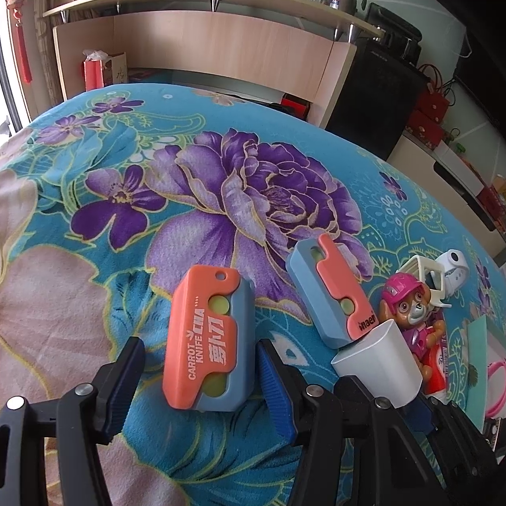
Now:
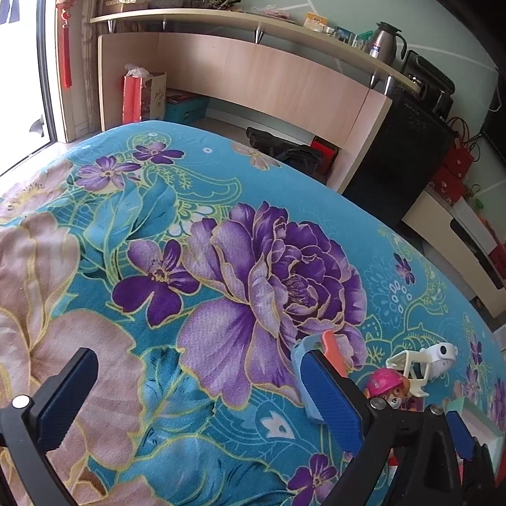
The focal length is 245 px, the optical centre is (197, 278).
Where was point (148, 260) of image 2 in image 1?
[107, 185]
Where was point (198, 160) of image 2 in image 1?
[159, 105]
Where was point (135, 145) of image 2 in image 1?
[94, 103]
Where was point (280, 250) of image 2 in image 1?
[253, 165]
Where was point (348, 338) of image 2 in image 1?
[348, 247]
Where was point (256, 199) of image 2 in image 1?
[222, 128]
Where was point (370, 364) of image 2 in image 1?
[379, 275]
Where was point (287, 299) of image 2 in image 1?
[269, 208]
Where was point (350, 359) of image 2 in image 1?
[355, 268]
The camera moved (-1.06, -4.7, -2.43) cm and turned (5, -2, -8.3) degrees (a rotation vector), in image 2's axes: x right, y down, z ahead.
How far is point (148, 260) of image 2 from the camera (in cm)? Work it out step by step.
Same point in image 1: (107, 185)
Lens distortion: too large to triangulate
Depth: about 19.2 cm
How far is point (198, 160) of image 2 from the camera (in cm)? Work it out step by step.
Same point in image 1: (159, 105)
Lens distortion: too large to triangulate
Depth: about 29.3 cm
